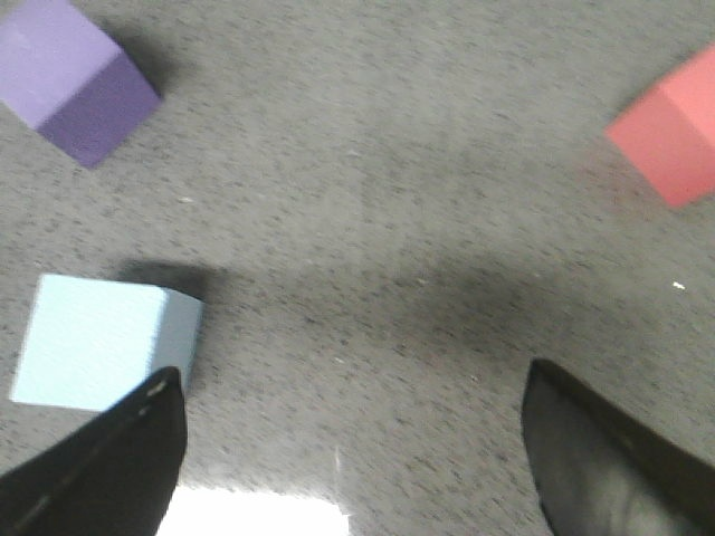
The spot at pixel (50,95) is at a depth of 27.8 cm.
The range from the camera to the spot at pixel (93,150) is 32.2 cm.
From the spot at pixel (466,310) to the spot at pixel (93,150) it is 23.5 cm.
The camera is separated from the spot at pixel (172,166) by 33.4 cm.
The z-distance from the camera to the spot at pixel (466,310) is 31.7 cm.
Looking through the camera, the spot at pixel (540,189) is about 33.2 cm away.
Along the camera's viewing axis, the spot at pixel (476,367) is 31.0 cm out.
